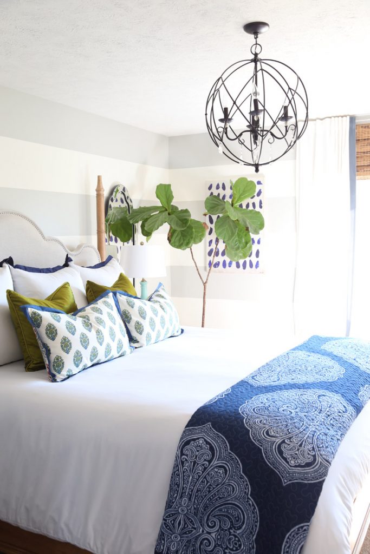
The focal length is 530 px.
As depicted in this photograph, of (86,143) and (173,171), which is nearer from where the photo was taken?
(86,143)

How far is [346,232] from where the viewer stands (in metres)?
4.79

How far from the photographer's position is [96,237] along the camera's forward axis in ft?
15.1

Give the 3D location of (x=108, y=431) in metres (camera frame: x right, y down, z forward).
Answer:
(-0.29, 0.59, 2.03)

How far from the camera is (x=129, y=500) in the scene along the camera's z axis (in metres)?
1.92

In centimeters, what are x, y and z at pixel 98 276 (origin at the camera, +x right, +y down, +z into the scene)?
(-59, 0, 360)

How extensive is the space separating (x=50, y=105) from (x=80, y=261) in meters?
1.23

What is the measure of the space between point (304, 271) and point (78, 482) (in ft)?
11.3

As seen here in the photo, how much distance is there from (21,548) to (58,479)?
444 mm

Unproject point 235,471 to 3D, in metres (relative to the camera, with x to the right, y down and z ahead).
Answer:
(0.17, 0.66, 1.79)

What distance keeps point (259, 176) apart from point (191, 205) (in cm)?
79

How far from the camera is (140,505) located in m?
1.90

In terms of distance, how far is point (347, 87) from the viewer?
3857 millimetres

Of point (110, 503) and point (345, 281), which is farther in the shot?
point (345, 281)

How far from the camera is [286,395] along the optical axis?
83.4 inches

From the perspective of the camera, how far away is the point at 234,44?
2986mm

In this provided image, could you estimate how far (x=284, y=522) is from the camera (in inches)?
64.9

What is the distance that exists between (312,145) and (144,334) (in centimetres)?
274

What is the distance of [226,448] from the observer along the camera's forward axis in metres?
1.84

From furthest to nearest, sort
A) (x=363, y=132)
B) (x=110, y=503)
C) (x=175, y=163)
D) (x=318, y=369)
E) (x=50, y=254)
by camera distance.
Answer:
(x=175, y=163), (x=363, y=132), (x=50, y=254), (x=318, y=369), (x=110, y=503)

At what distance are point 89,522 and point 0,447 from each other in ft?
1.73

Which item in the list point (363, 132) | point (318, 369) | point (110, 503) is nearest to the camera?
point (110, 503)

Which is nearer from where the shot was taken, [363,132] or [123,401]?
[123,401]
